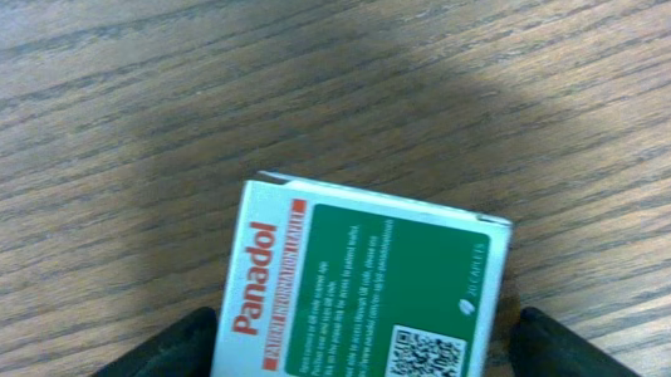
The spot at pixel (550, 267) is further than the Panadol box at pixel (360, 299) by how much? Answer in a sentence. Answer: That's about 0.022 meters.
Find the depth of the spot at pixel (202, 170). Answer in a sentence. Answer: The camera is 0.109 meters from the spot at pixel (202, 170).
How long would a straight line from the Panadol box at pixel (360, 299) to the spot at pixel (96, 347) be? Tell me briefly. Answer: Around 0.079 meters, point to point.
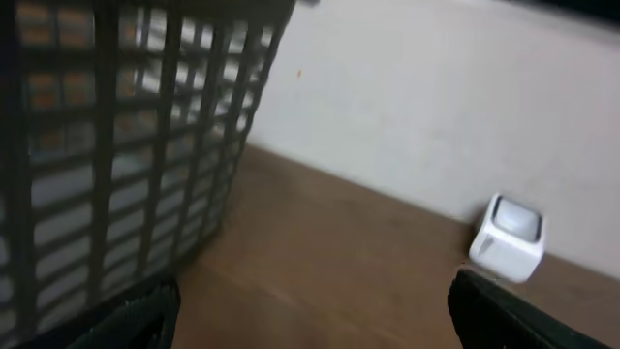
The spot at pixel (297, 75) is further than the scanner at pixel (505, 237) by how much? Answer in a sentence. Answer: That's about 0.131 meters.
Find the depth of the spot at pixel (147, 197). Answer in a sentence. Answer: The camera is 0.198 meters from the spot at pixel (147, 197).
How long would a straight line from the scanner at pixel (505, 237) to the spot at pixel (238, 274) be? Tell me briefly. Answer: Around 0.394 meters, point to point.
